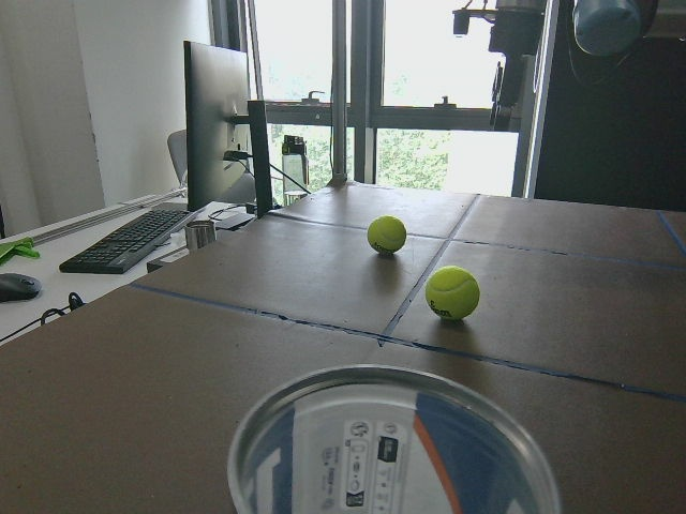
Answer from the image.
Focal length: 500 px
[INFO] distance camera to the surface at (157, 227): 51.1 inches.
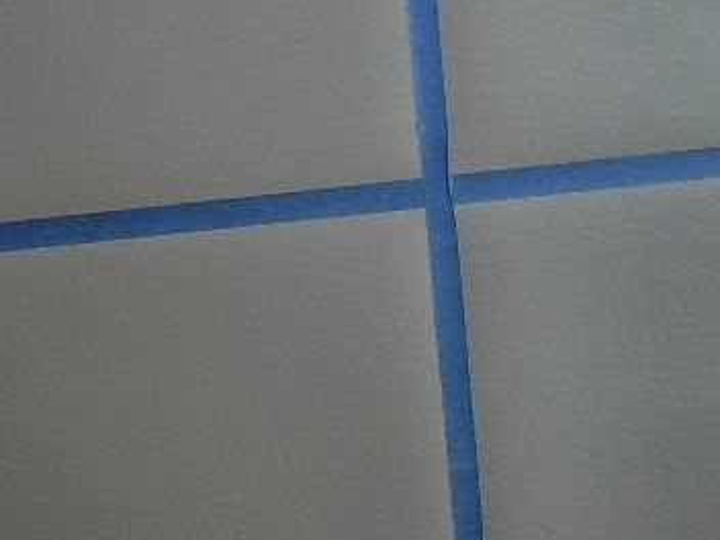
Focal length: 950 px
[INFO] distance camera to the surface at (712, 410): 12.7 inches.
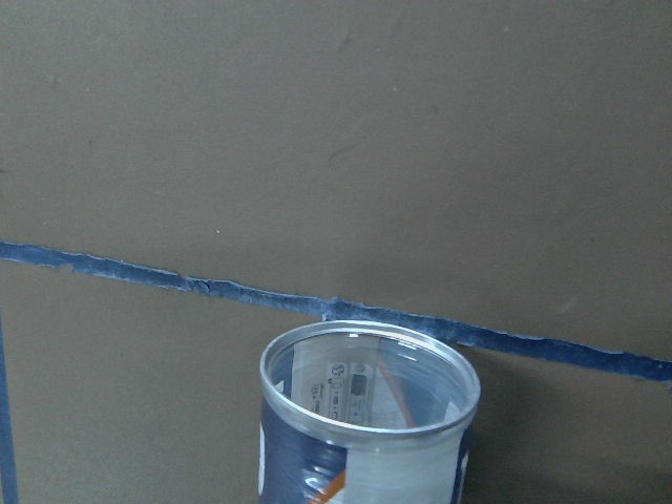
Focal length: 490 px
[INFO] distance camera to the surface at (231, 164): 7.9 inches.
